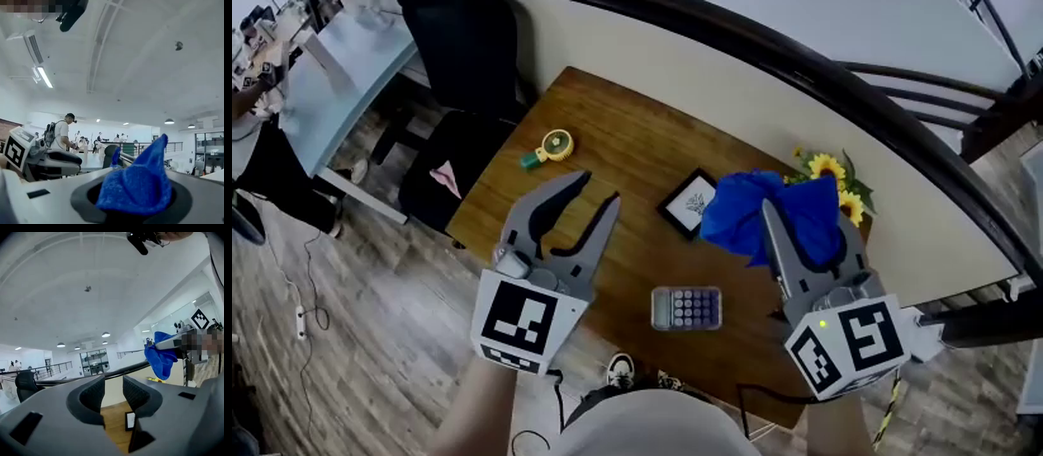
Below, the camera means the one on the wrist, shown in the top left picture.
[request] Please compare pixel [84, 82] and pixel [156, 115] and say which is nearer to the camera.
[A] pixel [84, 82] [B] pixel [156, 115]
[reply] A
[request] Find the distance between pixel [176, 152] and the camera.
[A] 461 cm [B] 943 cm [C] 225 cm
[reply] A
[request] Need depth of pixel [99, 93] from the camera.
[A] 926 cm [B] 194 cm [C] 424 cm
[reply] C
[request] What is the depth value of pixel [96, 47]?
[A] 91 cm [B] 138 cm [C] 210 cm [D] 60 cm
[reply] C
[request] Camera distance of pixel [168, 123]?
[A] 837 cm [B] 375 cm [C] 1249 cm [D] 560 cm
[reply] B
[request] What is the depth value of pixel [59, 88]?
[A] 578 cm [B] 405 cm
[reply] B
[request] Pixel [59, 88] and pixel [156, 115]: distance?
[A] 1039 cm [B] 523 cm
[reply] B
